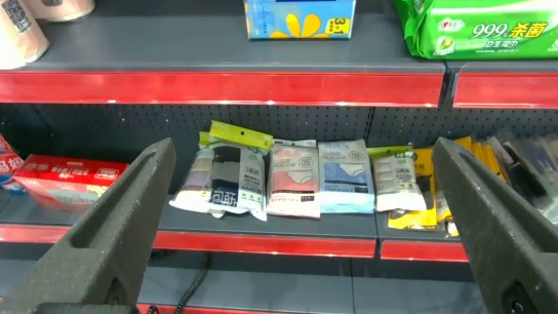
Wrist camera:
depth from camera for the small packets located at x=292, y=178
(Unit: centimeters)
78.1 cm, roughly.
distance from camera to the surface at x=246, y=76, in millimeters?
The camera is 400 mm from the surface at x=246, y=76.
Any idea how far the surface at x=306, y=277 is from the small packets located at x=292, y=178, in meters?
Estimated: 0.456 m.
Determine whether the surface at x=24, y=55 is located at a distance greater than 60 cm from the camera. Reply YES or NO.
NO
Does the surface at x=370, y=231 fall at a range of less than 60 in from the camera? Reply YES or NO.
YES
